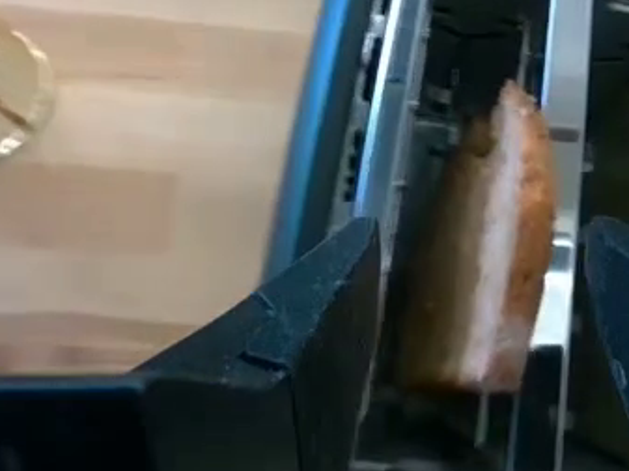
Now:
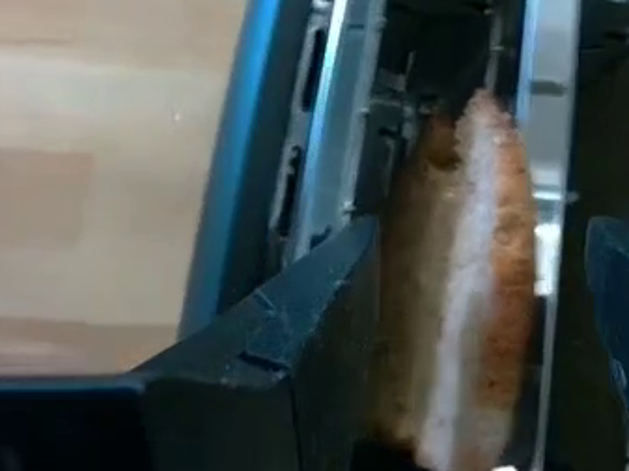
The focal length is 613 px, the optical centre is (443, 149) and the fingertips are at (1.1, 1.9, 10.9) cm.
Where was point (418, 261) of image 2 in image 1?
[458, 230]
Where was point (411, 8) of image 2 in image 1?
[454, 29]
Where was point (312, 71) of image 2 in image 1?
[369, 76]
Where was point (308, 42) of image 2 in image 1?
[366, 51]
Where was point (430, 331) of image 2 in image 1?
[467, 282]
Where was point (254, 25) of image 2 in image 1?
[325, 37]
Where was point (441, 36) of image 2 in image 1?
[480, 53]
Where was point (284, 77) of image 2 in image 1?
[346, 83]
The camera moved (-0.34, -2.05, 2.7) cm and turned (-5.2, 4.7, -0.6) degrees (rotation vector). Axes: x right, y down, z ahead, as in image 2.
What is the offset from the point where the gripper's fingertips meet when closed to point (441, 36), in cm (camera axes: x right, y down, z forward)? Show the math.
In image 1: (480, 53)
Lens distortion: small
With the camera's turn undone = (480, 53) rotated by (5.2, -4.7, 0.6) degrees = (431, -5)
Disparity in y = -5 - 36 = -41 px
Pixels from centre = -5 - 149 = -154 px
Depth = (focal length * move down - pixels from centre * move ahead) / disparity = (613 * (-2.05) - (-154) * 2.7) / (-41) = (-1256.65 - (-415.8)) / (-41) = -840.85 / (-41) = 20.5 cm
Right of the camera = (x - centre x) * depth / focal length = (441 - 443) * 20.5 / 613 = -0.1 cm
Down from the camera = (y - centre y) * depth / focal length = (36 - 149) * 20.5 / 613 = -3.8 cm
Offset = (right, down, depth) - fingertips = (-0.1, -3.8, 20.5) - (1.1, 1.9, 10.9) = (-1.2, -5.7, 9.6) cm
Would the fingertips close on that exact spot? no
